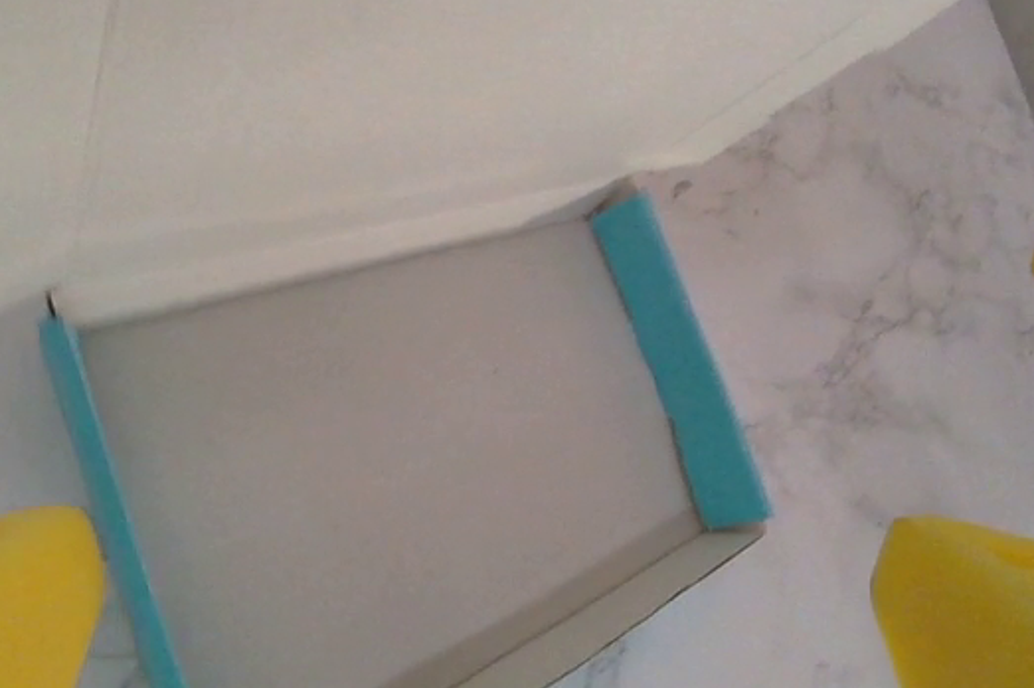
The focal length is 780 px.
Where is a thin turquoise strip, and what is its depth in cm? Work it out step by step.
Position in the image: (730, 499)
Endpoints: (620, 203), (739, 524)
Size in pixels = sqrt((739 - 620)^2 + (524 - 203)^2) = 342 px
Real size: about 12.6 cm
Depth = focal length * real size / size in pixels = 780 * 12.6 / 342 = 28.7 cm
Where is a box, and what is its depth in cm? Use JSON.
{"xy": [400, 483], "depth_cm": 23.4}
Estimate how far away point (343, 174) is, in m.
0.170
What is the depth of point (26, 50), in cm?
9.3
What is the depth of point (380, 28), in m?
0.119
